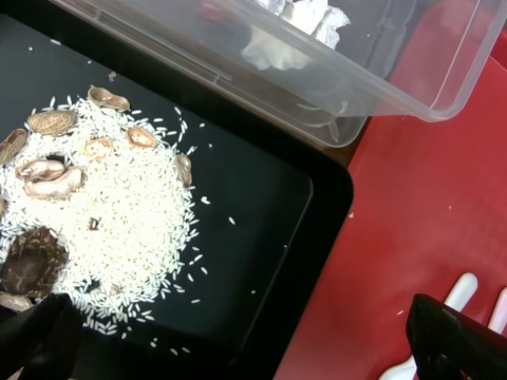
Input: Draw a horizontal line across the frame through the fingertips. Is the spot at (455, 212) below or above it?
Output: The spot at (455, 212) appears above the fingertips in the frame.
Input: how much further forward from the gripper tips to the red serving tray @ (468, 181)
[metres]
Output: About 0.218 m.
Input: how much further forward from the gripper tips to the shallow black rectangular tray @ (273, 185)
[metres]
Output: About 0.165 m.
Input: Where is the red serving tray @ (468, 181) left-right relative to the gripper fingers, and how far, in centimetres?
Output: Probably 20.8 cm right.
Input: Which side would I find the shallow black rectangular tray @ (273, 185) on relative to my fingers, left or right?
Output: It's right for the shallow black rectangular tray @ (273, 185).
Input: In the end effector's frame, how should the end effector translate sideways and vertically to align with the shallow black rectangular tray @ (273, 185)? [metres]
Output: The alignment correction needed for the shallow black rectangular tray @ (273, 185) in the gripper frame is 0.022 m right and 0.038 m down.
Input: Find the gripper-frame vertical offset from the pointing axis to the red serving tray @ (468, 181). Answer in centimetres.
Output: The up/down move of the end effector in its own frame that lines it up with the red serving tray @ (468, 181) is 5.8 cm down.
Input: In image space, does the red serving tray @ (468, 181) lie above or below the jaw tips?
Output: In the image, the red serving tray @ (468, 181) is above the jaw tips.
